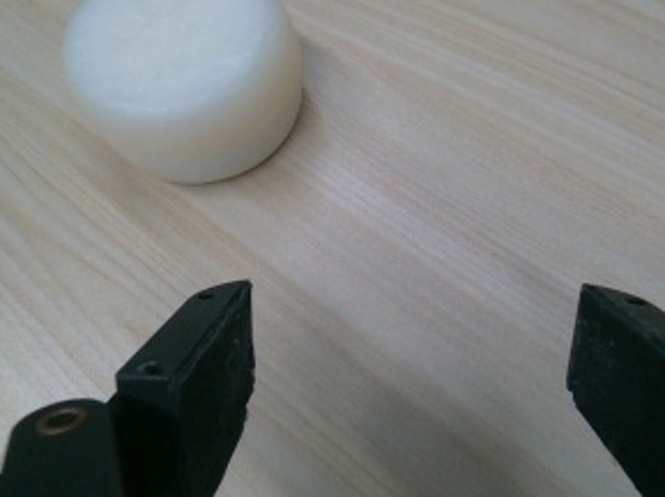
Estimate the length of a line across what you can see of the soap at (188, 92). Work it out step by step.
True span ≈ 6.0 cm
Edge pixels: (74, 92), (300, 92)
Span in the image = 300 − 74 = 226 px
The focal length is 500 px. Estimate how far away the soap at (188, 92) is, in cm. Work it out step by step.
Depth = focal length × true span ÷ span in the image = 500 × 6.0 ÷ 226 = 13.3 cm
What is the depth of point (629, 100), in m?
0.16
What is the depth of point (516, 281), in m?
0.14
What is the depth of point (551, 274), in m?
0.14
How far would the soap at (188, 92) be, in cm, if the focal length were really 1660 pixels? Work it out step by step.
Depth = focal length × true span ÷ span in the image = 1660 × 6.0 ÷ 226 = 44.1 cm
